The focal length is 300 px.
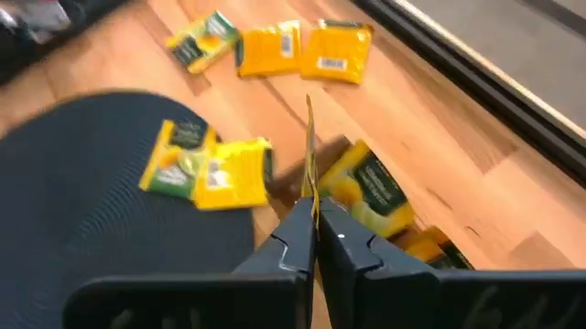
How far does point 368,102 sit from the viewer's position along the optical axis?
292mm

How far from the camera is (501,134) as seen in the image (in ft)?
0.854

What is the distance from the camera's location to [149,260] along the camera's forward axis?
0.273 meters

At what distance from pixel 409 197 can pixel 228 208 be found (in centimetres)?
16.3

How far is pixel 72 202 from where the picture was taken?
12.12 inches

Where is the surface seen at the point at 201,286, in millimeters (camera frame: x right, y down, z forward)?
(-10, 14, 33)

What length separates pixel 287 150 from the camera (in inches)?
11.41

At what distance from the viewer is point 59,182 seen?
0.319m

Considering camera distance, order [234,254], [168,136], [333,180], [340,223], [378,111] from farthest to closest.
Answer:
[168,136]
[378,111]
[234,254]
[333,180]
[340,223]

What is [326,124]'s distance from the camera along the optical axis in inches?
11.49

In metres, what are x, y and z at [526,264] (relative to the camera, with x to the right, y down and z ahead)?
(0.180, 0.078, 0.225)

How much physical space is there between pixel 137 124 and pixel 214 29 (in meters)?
0.144

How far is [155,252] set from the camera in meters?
0.275

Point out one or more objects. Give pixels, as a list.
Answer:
- sachet [308, 154]

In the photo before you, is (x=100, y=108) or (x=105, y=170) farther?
(x=100, y=108)

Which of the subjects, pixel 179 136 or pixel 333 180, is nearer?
pixel 333 180

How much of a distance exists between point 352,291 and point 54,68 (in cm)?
47.8

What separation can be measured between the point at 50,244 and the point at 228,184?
0.194 m
